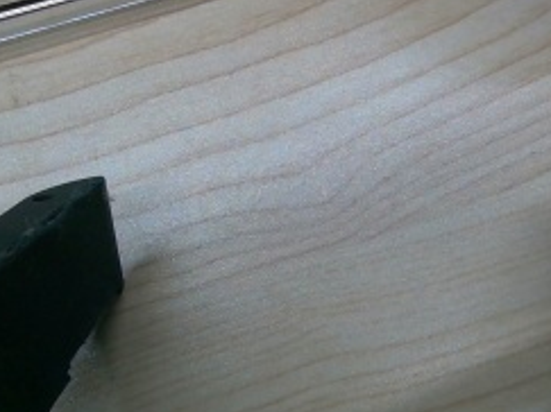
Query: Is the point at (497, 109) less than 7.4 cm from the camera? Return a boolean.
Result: false
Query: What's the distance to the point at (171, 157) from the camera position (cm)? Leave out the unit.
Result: 11.2
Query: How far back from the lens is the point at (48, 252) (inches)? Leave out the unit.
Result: 2.7
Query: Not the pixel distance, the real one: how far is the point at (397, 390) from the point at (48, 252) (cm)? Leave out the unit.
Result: 6.4
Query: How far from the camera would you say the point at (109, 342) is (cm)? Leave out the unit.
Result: 9.8
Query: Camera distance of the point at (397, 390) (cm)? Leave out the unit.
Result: 9.0
